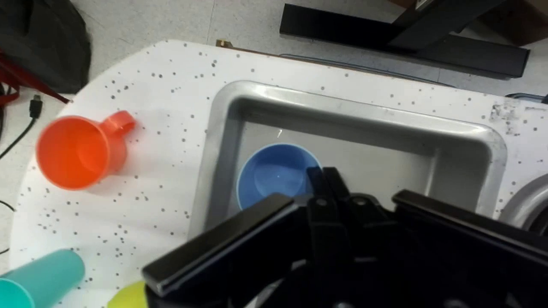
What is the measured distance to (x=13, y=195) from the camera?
33.83 inches

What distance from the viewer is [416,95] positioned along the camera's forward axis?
0.26 m

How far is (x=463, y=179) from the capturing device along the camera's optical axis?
0.27 meters

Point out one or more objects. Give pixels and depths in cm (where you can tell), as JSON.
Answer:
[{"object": "sink", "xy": [364, 109], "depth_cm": 26.8}, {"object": "blue cup", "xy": [278, 175]}, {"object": "orange cup", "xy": [76, 151], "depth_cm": 27.2}]

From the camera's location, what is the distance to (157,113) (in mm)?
280

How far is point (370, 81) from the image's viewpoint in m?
0.27

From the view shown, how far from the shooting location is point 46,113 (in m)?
0.84

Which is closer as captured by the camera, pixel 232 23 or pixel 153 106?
pixel 153 106

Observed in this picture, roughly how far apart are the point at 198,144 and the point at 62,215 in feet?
0.47

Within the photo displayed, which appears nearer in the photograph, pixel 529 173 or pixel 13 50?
pixel 529 173

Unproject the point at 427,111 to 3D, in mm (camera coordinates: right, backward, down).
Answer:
(129, -261, -36)

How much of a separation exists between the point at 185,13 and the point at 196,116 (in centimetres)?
65.2

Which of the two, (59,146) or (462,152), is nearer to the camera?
(59,146)

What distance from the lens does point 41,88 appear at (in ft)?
2.50

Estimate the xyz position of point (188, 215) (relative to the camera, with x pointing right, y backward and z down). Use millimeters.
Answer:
(-78, -286, 56)

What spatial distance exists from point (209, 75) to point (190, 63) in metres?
0.02

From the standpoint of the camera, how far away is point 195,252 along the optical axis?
0.317 feet

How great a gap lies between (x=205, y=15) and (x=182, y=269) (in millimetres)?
839
